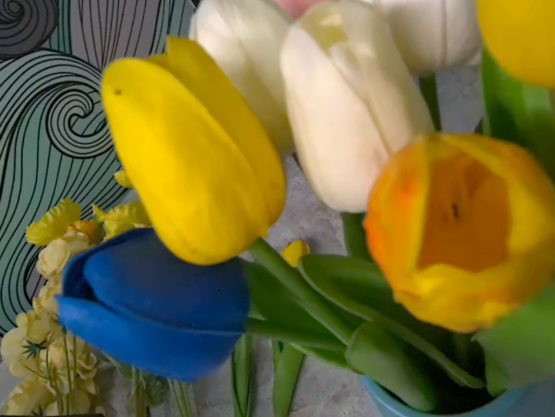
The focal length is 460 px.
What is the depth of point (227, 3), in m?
0.105
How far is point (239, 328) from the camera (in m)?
0.115
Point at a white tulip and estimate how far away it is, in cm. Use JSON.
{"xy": [358, 112], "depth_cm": 8.8}
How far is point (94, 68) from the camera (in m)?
0.623
